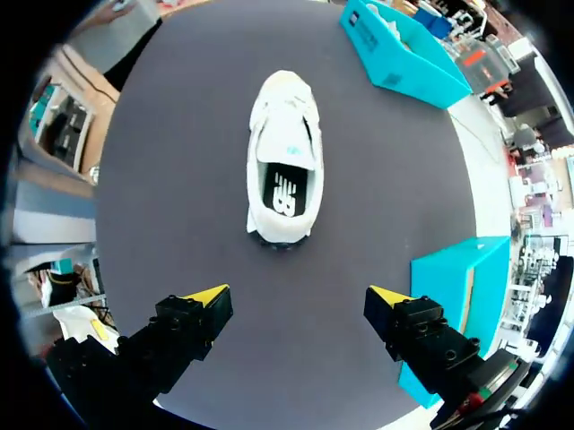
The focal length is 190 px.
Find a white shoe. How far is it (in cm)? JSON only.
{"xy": [285, 148], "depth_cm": 19.8}
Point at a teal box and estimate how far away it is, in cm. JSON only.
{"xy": [389, 72], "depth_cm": 28.5}
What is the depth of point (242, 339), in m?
0.263
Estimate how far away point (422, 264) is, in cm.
29.5
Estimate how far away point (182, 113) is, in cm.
26.5
